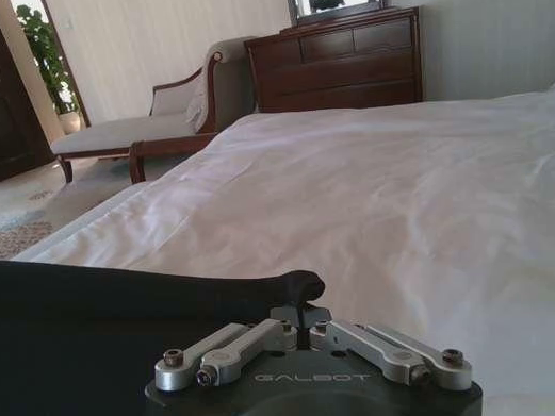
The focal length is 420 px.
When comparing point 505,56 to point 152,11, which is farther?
point 152,11

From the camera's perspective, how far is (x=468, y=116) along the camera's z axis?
41.76 inches

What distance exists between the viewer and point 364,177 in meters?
0.782

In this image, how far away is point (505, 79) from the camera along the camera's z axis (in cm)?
289.9

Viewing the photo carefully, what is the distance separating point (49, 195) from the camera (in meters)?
3.507

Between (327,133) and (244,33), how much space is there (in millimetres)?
2656

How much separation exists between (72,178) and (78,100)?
2.990 feet

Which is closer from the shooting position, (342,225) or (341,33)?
(342,225)

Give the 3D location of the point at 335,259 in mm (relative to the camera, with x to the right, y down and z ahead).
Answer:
(76, 68, 548)

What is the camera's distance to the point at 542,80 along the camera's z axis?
282.1 centimetres

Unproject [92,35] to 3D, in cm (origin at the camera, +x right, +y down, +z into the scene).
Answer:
(-172.5, -160.8, 390.4)

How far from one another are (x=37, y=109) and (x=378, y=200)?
16.798ft

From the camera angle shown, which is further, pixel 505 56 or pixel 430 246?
pixel 505 56

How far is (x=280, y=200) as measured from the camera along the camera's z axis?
0.760 meters

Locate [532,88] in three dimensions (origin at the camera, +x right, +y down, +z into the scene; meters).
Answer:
(1.743, -0.817, 2.853)

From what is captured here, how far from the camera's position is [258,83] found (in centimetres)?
301.9

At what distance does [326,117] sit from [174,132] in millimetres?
2150

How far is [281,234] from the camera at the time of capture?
0.635 m

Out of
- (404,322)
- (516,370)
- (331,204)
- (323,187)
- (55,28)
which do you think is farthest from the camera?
(55,28)

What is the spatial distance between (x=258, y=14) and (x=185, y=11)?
650 mm

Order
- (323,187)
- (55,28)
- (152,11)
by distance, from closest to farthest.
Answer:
1. (323,187)
2. (152,11)
3. (55,28)

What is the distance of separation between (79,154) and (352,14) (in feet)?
8.191

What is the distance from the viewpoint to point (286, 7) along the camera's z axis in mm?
3214
